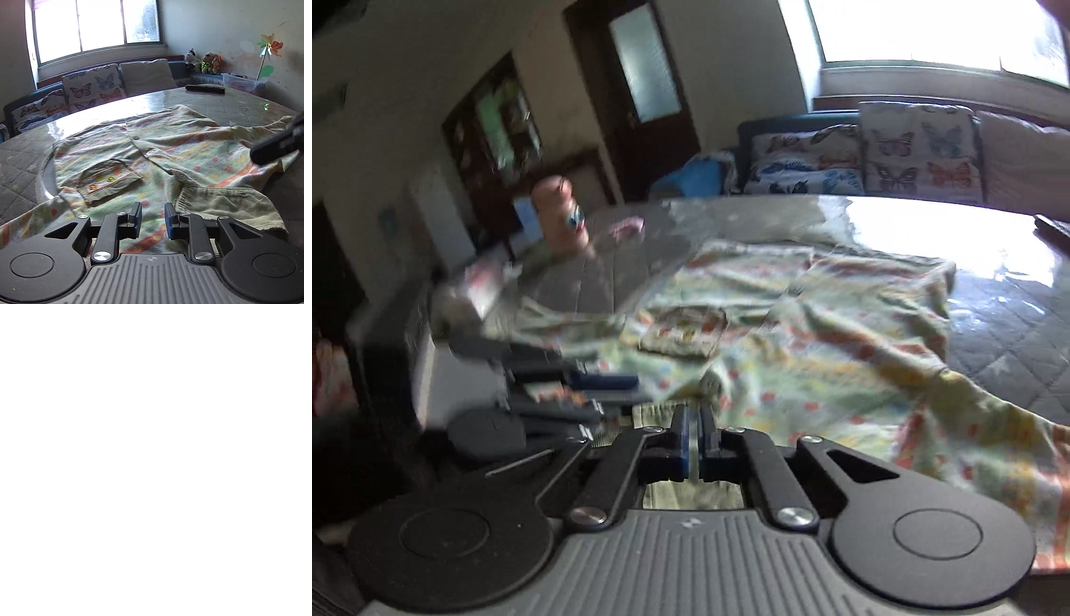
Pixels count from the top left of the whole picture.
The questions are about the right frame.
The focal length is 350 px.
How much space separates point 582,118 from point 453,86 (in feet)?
8.013

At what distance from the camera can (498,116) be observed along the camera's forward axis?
3275 mm

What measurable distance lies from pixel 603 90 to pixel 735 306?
9.291ft

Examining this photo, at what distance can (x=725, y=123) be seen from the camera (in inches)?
75.97

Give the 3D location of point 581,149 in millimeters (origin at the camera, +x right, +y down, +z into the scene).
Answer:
(-926, -1517, 2607)

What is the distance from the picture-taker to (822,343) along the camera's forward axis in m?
0.286

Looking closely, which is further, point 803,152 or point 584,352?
point 803,152

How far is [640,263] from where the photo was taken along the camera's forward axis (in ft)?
1.714

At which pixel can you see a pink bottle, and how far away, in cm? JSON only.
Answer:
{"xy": [561, 214], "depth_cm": 60.8}

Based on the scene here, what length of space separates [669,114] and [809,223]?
95.77 inches

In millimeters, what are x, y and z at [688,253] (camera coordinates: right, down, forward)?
(-3, -110, 507)

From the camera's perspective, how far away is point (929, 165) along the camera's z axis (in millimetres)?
1223

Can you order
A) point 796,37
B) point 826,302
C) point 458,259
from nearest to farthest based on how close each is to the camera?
point 826,302
point 796,37
point 458,259

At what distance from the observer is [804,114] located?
1.662 meters

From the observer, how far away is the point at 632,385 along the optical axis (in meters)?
0.265

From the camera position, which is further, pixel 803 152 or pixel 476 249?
pixel 476 249

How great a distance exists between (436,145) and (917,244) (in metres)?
5.440

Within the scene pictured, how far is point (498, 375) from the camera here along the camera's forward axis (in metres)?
0.213
